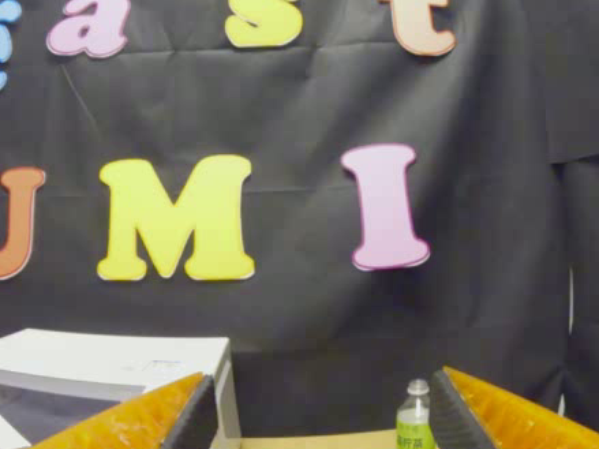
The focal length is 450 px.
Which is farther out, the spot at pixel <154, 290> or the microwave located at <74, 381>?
the spot at pixel <154, 290>
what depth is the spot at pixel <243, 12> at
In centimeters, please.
95 cm
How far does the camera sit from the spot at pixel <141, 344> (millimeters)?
695 mm
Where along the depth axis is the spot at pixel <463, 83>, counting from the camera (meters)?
0.94 m
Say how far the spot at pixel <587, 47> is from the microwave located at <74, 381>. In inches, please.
48 in
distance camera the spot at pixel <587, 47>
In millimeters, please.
752 mm
